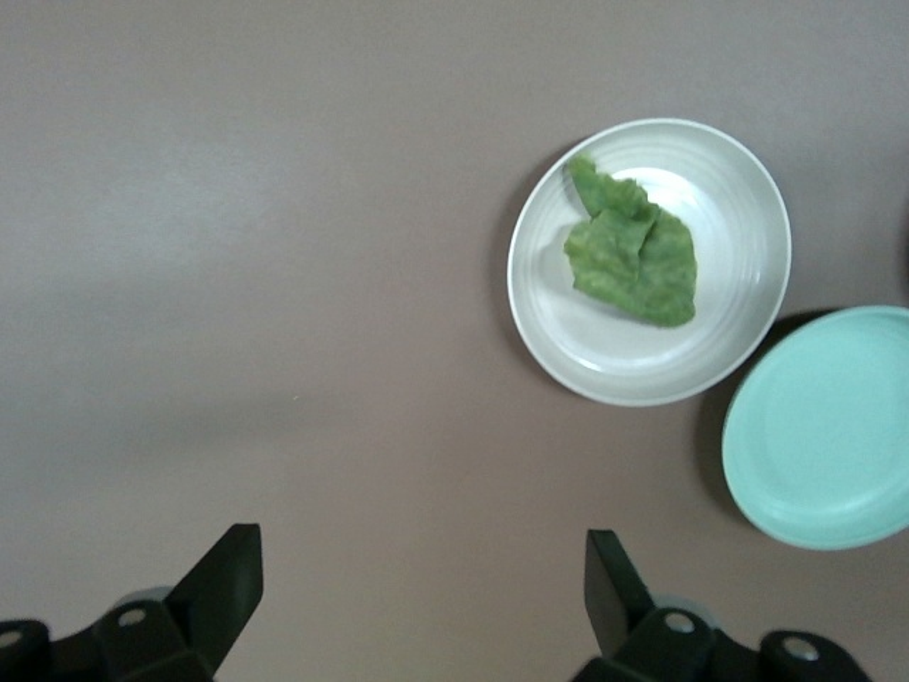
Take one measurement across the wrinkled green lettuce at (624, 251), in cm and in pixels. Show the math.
Real size ≈ 7.5 cm
Edge pixels: (601, 301), (649, 202)
Size in pixels = √((649 − 601)² + (301 − 202)²) = 110 px
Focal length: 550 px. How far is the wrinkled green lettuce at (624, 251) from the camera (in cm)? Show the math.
Depth = focal length × real size / size in pixels = 550 × 7.5 / 110 = 37.5 cm
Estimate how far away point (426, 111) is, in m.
0.37
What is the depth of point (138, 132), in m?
0.37
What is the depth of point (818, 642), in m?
0.10
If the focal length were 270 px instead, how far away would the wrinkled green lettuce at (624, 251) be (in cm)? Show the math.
Depth = focal length × real size / size in pixels = 270 × 7.5 / 110 = 18.4 cm
